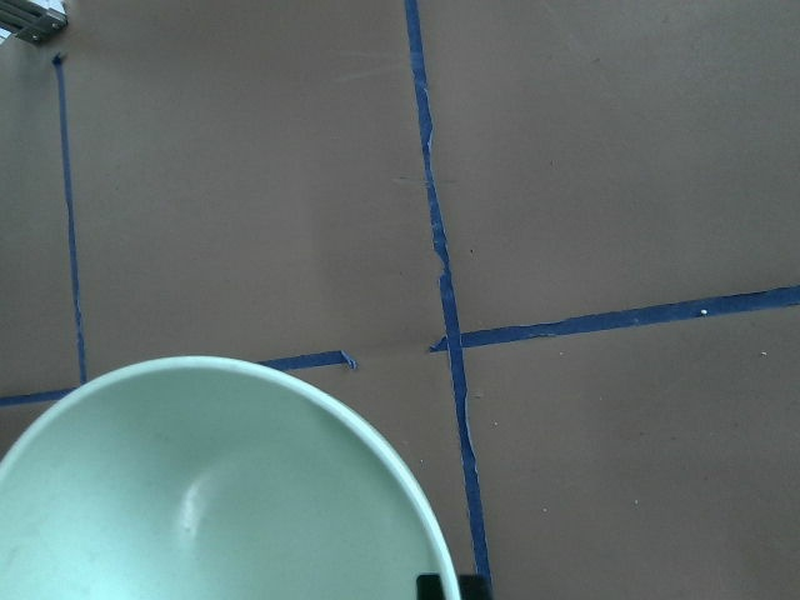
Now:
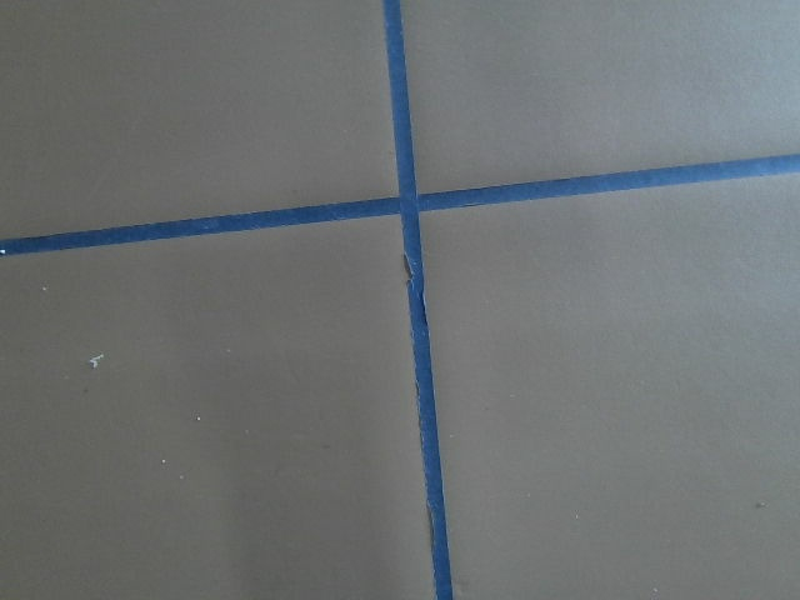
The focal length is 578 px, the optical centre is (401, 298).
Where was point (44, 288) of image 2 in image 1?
[763, 352]
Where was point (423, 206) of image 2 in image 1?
out of view
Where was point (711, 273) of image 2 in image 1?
out of view
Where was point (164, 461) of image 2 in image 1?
out of view
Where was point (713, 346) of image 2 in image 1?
out of view
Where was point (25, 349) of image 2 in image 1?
[741, 423]
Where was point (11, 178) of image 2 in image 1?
[710, 229]
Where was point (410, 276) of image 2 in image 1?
out of view
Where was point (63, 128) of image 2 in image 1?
[777, 165]
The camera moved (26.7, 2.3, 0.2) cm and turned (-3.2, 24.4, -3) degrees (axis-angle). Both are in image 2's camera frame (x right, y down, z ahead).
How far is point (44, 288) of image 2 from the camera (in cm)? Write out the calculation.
Same point in image 1: (763, 352)
Lens distortion: small
With the camera's turn undone = (763, 352) rotated by (3.2, -24.4, 3) degrees = (476, 324)
Disparity in x = 476 − 44 = 432 px
Pixels from centre = 476 − 401 = 75 px
Depth = (focal length × move right − pixels from centre × move ahead) ÷ disparity = (578 × 26.7 − 75 × 0.2) ÷ 432 = (15432.6 − 15) ÷ 432 = 15417.6 ÷ 432 = 35.7 cm
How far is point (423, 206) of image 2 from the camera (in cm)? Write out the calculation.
Same point in image 1: out of view, so can't triangulate
Depth ≈ 34.1 cm
